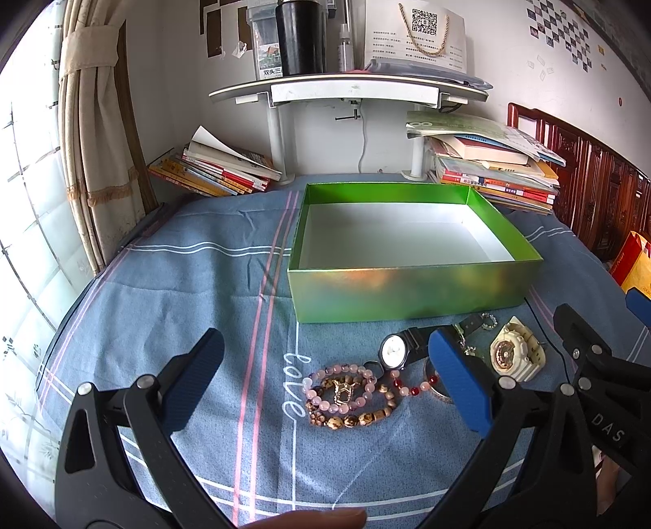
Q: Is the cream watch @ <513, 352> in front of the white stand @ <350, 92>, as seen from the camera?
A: yep
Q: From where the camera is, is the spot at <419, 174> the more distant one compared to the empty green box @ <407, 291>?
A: yep
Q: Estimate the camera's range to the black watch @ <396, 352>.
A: Roughly 0.198 m from the viewpoint.
